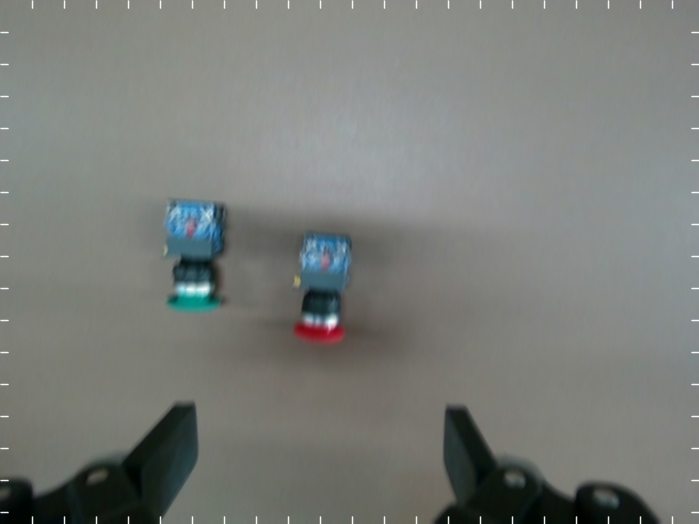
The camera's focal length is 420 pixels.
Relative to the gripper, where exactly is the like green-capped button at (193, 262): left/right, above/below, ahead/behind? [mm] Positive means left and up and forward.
103, 44, 150

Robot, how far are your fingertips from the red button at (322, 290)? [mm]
158

